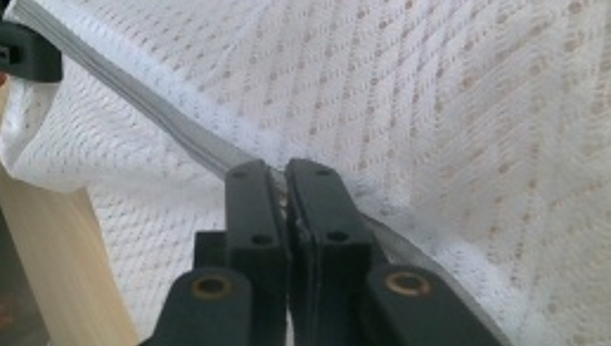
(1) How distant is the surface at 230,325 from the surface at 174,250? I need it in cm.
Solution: 12.0 centimeters
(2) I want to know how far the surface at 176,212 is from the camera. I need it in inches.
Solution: 7.0 inches
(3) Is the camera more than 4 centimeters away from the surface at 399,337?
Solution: Yes
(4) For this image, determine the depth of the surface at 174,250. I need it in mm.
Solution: 172 millimeters
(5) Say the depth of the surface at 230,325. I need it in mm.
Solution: 58 millimeters
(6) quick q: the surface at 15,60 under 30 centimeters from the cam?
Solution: Yes
